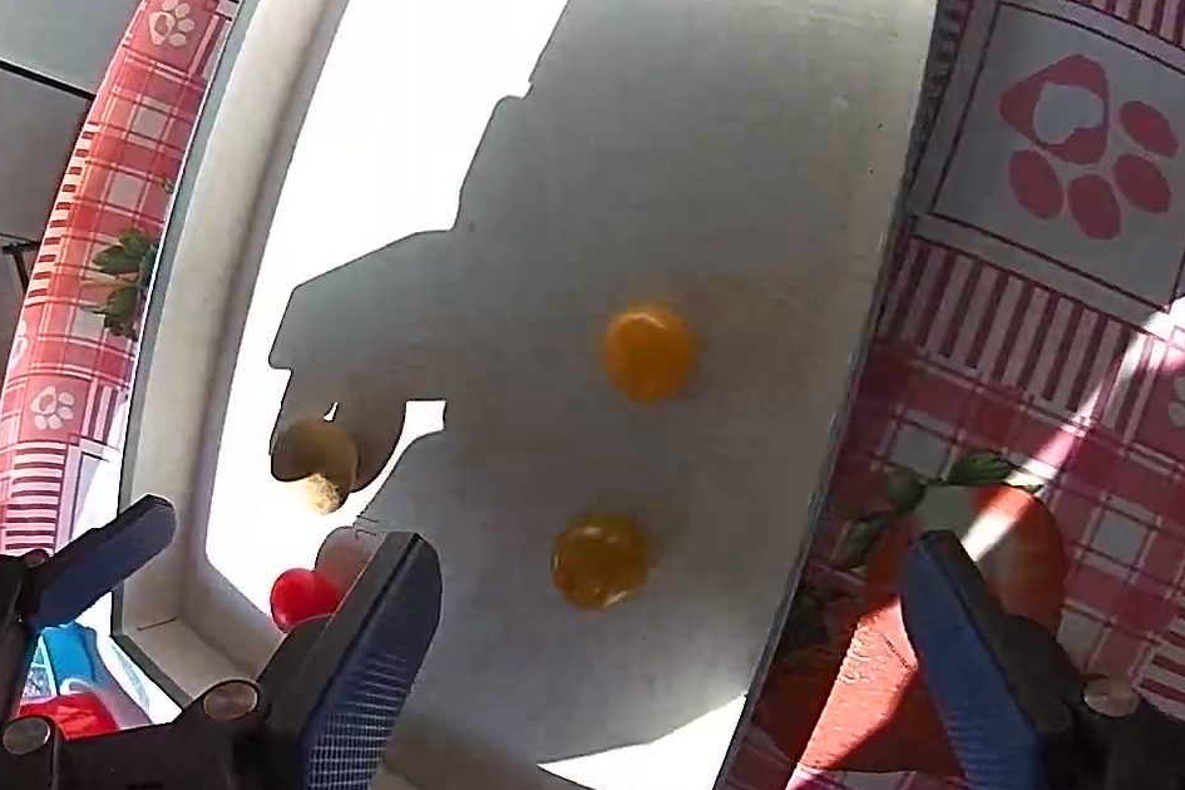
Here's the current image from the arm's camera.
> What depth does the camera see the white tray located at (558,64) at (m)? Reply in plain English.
Relative to the camera, the white tray located at (558,64) sits at a depth of 0.204 m.
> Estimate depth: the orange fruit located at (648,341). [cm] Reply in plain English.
Measured from the camera, the orange fruit located at (648,341) is 17.4 cm away.
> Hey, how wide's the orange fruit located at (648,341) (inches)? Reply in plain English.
The width of the orange fruit located at (648,341) is 0.9 in.
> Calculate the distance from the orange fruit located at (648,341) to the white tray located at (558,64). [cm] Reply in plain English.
The distance separating the orange fruit located at (648,341) and the white tray located at (558,64) is roughly 8.7 cm.
